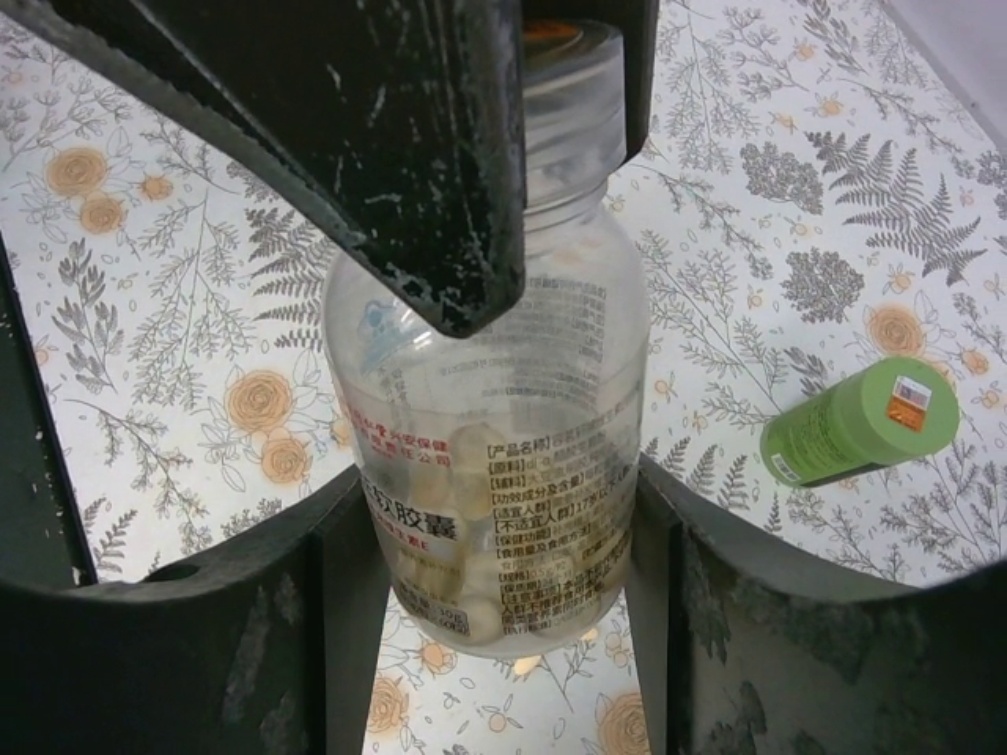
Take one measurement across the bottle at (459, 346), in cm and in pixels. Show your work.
Real span ≈ 4.6 cm
Edges: (329, 360), (647, 328)
Span in the image = sqrt((647 - 329)^2 + (360 - 328)^2) = 320 px
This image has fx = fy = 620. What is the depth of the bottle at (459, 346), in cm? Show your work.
Distance = focal length * real span / span in the image = 620 * 4.6 / 320 = 8.9 cm
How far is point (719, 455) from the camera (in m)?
0.389
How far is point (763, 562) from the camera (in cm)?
7.9
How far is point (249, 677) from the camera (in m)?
0.064
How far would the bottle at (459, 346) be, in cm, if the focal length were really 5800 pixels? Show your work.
Distance = focal length * real span / span in the image = 5800 * 4.6 / 320 = 83.4 cm
